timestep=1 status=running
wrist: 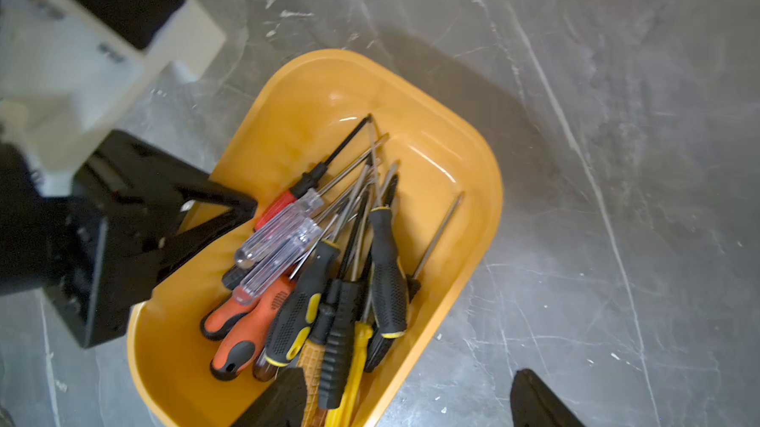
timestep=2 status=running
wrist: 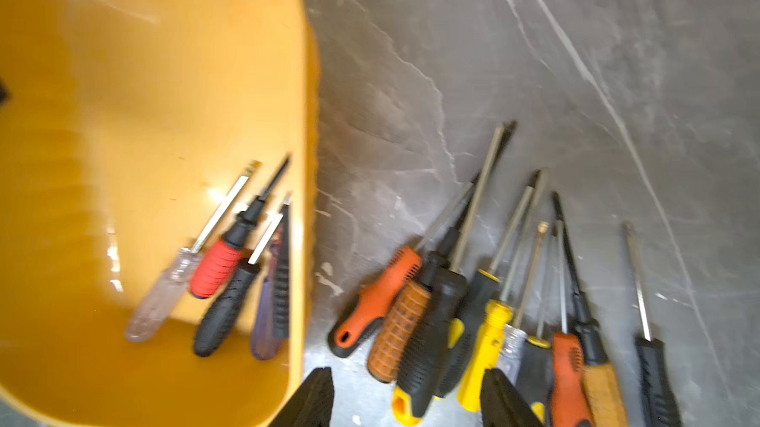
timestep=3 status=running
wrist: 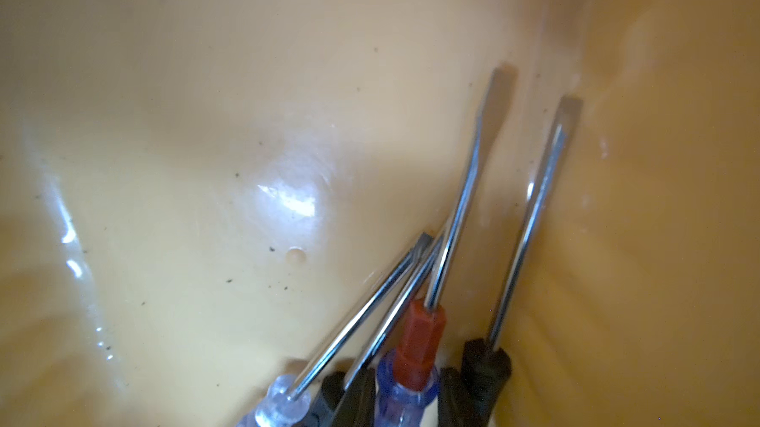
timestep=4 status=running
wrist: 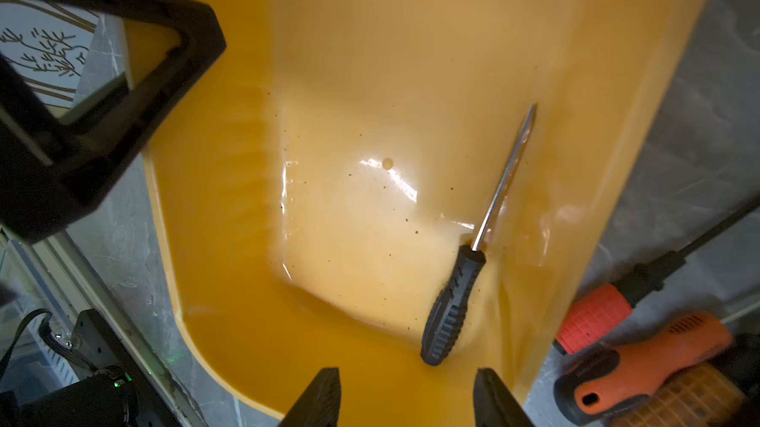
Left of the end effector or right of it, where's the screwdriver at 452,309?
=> right
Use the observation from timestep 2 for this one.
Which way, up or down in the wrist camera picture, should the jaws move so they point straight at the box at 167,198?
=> up
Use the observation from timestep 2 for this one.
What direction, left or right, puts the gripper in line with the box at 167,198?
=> left
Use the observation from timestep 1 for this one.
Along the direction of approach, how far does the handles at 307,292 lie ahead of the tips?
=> 98 mm
